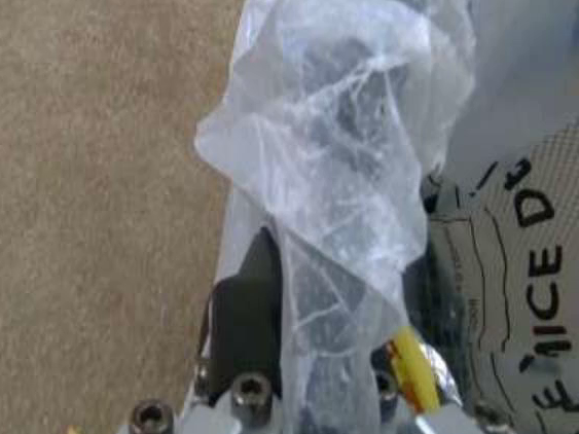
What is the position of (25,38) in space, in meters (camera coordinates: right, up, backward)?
(-0.256, 0.130, -0.469)

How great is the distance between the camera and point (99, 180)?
0.426 metres

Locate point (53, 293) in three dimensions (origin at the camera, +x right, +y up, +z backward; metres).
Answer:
(-0.188, -0.046, -0.380)

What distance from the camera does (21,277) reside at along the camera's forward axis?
37.7 centimetres

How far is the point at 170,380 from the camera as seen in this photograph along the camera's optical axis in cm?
37.7

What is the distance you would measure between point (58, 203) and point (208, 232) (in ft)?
0.425

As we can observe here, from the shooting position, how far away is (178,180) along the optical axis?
1.461ft

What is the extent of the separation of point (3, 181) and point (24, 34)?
129 mm

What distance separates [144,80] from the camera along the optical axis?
479mm

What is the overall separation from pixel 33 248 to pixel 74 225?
0.036 m

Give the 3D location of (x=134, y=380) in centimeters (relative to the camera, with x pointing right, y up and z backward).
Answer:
(-12.0, -9.4, -37.0)

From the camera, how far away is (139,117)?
461 mm

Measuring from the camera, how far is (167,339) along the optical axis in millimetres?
389

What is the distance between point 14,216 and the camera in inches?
15.56

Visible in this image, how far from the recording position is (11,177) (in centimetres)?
40.8
